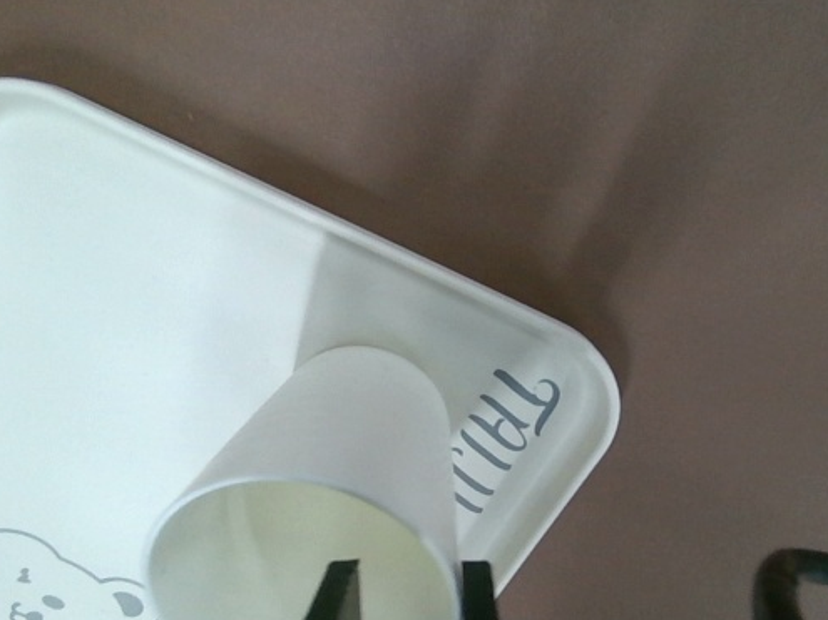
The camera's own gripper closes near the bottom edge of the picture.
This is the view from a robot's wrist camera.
(1) I'd like to know the vertical offset, gripper frame, from my fingers' line to the tray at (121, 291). Answer in metres.
Solution: 0.08 m up
(2) Would the tray remain out ahead of the end effector after it moves 0.032 m forward? (Y/N)
Solution: Y
(3) Exercise: find the lateral displacement from the fingertips to the tray. Answer in metres.
Solution: 0.10 m left
(4) so is the cup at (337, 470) left of the tool tip or what
(Y/N)
Solution: Y
(5) Compute the depth of the cup in camera coordinates. Answer in metres.
Solution: 0.14 m
